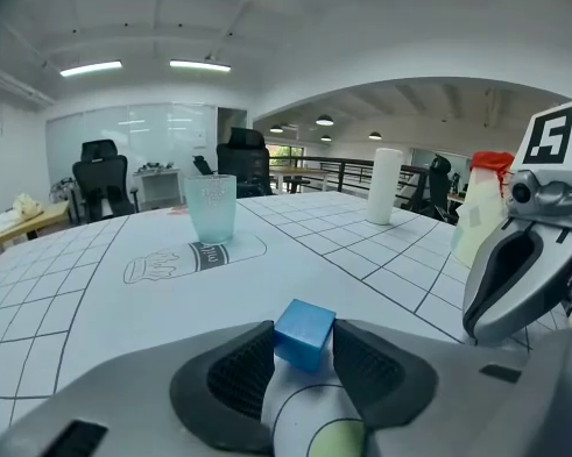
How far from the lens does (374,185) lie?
35.8 cm

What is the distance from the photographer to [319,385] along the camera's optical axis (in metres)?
0.08

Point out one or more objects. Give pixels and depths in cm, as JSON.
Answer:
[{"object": "blue block", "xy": [304, 333], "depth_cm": 10.4}]

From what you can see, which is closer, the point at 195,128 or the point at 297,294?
the point at 297,294

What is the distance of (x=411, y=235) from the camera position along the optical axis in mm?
306

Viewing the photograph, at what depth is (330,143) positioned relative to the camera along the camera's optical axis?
5.33 meters

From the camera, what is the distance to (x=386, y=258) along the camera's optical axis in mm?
221

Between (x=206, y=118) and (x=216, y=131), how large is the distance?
409mm

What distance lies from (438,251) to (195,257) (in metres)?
0.38

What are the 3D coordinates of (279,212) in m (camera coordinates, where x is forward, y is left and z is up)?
(0.411, 0.017, 0.038)

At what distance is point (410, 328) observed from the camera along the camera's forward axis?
11.3 centimetres

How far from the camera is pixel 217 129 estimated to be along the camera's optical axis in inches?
156.97

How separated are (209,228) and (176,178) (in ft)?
14.17

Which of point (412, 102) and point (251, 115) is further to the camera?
point (251, 115)

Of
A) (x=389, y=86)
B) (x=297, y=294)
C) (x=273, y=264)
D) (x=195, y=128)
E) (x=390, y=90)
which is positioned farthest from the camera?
(x=195, y=128)

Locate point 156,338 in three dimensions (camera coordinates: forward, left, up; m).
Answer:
(0.105, 0.100, -0.082)

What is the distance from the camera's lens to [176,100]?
10.573 feet

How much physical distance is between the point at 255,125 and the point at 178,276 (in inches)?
222.64
